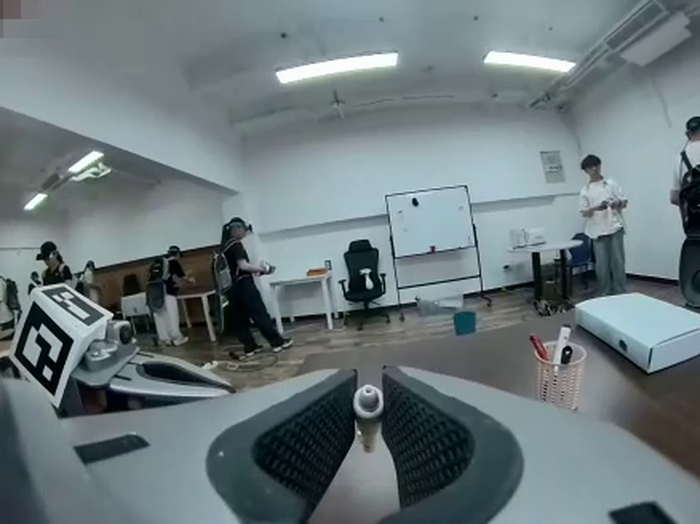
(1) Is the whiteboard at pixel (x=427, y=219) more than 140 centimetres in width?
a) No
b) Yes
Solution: a)
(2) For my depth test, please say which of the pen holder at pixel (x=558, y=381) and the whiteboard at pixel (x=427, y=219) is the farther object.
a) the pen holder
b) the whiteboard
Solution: b)
